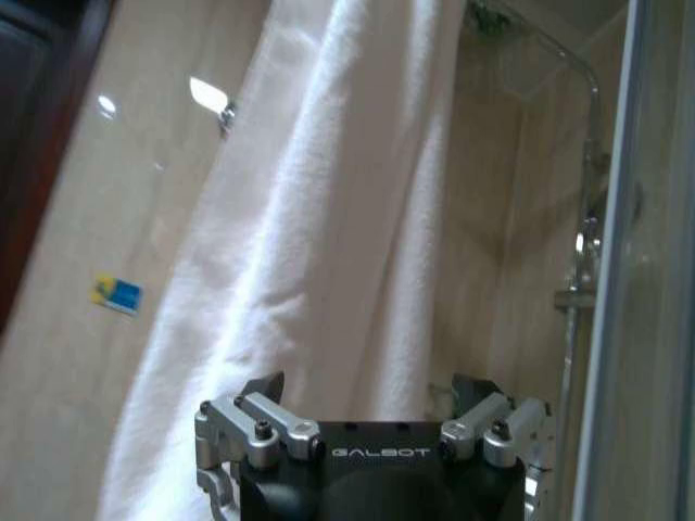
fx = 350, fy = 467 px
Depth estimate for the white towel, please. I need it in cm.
25.1cm
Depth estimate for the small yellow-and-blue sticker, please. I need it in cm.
89.4cm
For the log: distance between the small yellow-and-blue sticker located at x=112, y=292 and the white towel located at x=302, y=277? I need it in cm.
86.5cm
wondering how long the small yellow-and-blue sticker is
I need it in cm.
11.3cm
